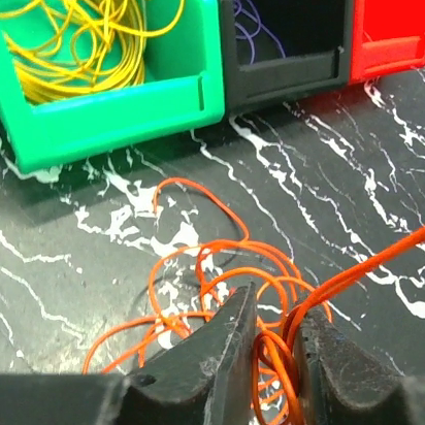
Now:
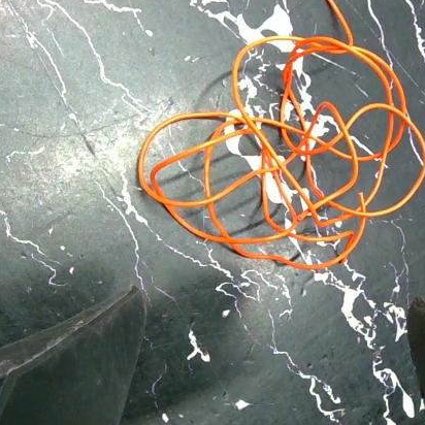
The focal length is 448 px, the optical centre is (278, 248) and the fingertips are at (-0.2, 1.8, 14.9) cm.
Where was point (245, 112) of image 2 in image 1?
[168, 311]
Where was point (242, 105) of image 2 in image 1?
[164, 307]
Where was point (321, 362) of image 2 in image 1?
out of view
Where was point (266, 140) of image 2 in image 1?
[193, 329]
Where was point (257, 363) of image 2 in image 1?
out of view
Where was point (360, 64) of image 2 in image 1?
[254, 252]
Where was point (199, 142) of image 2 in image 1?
[134, 346]
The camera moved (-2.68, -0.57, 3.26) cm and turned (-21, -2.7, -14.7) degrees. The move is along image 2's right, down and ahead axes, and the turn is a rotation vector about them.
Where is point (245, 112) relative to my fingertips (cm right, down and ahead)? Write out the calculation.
Same point in image 1: (168, 311)
Lens distortion: small
Corrected for the turn = (168, 311) rotated by (21, 2.7, 14.7) degrees = (196, 118)
Shift in x = 196 - 245 = -49 px
Pixels from centre = 196 - 278 = -82 px
Depth = (focal length * move right - pixels from centre * move ahead) / shift = (448 * (-2.68) - (-82) * 3.26) / (-49) = (-1200.64 - (-267.32)) / (-49) = -933.32 / (-49) = 19.0 cm
Right of the camera = (x - centre x) * depth / focal length = (245 - 278) * 19.0 / 448 = -1.4 cm
Down from the camera = (y - centre y) * depth / focal length = (112 - 248) * 19.0 / 448 = -5.8 cm
Offset = (right, down, depth) - fingertips = (-1.4, -5.8, 19.0) - (-0.2, 1.8, 14.9) = (-1.2, -7.6, 4.1) cm
Between the fingers? no
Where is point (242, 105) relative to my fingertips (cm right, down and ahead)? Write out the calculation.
Same point in image 1: (164, 307)
Lens distortion: small
Corrected for the turn = (164, 307) rotated by (21, 2.7, 14.7) degrees = (193, 113)
Shift in x = 193 - 242 = -49 px
Pixels from centre = 193 - 278 = -85 px
Depth = (focal length * move right - pixels from centre * move ahead) / shift = (448 * (-2.68) - (-85) * 3.26) / (-49) = (-1200.64 - (-277.1)) / (-49) = -923.54 / (-49) = 18.8 cm
Right of the camera = (x - centre x) * depth / focal length = (242 - 278) * 18.8 / 448 = -1.5 cm
Down from the camera = (y - centre y) * depth / focal length = (105 - 248) * 18.8 / 448 = -6.0 cm
Offset = (right, down, depth) - fingertips = (-1.5, -6.0, 18.8) - (-0.2, 1.8, 14.9) = (-1.3, -7.8, 3.9) cm
Between the fingers? no
